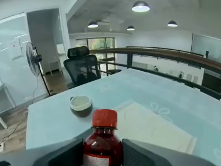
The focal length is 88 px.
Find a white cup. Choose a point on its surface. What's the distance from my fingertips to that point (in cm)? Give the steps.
Where the fingertips would meet: at (96, 135), depth ≈ 10.7 cm
White cup: at (80, 105), depth ≈ 38.3 cm
Ahead = object depth - fingertip depth = 38.3 - 10.7 = 27.6 cm
Right of the fingertips ≈ -8.5 cm
Down from the fingertips ≈ -0.4 cm
Distance = √(ahead² + right² + down²) = √(27.6² + (-8.5)² + (-0.4)²) = 28.9 cm
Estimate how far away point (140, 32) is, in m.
5.45
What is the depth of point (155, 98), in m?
0.45
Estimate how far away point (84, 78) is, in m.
1.31
